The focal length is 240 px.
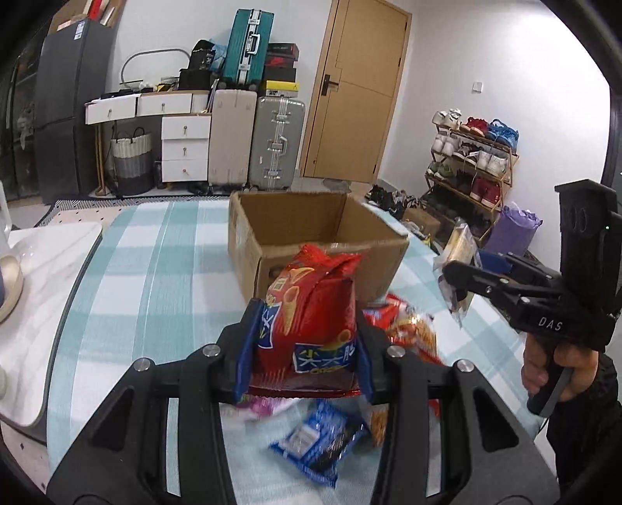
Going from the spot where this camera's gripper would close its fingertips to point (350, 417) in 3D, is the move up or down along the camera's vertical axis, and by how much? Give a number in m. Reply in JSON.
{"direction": "down", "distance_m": 0.164}

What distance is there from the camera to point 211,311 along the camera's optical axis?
0.343m

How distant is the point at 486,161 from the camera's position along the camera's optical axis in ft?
4.849

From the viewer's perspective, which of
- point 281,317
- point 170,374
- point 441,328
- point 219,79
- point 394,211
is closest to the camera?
point 170,374

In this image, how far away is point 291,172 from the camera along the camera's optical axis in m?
2.272

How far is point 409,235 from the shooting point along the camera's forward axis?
714mm

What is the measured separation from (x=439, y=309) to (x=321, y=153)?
9.223ft

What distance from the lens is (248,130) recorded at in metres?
1.911

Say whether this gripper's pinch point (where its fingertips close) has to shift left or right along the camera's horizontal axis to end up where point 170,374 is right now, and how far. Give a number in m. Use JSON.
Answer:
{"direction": "left", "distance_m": 0.045}

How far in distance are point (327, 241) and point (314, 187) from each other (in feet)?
7.654

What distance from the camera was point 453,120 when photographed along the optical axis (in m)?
1.742

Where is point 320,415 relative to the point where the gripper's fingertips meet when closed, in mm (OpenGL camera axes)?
(19, -148, -75)

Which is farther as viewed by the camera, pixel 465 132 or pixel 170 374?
pixel 465 132

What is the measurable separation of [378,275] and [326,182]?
2756 mm

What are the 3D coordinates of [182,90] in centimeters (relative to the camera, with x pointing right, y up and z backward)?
(-102.2, 129.8, -153.2)

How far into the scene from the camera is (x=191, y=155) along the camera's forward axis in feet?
6.059

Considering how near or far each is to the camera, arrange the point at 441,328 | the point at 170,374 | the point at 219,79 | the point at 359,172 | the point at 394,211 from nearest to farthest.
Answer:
the point at 170,374 → the point at 441,328 → the point at 219,79 → the point at 394,211 → the point at 359,172

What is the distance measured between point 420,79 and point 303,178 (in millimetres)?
2190

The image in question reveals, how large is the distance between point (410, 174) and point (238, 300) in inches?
122.05

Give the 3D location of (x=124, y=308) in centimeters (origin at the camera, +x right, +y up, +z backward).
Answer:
(-28.6, -10.4, -29.5)

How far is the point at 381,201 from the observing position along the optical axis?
2.637 meters

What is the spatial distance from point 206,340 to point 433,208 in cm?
242.1

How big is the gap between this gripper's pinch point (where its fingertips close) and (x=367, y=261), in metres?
0.241

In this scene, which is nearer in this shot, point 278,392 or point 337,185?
point 278,392

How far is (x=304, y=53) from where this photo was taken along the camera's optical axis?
2100 mm

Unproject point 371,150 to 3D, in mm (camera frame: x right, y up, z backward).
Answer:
(973, 1337, -3152)
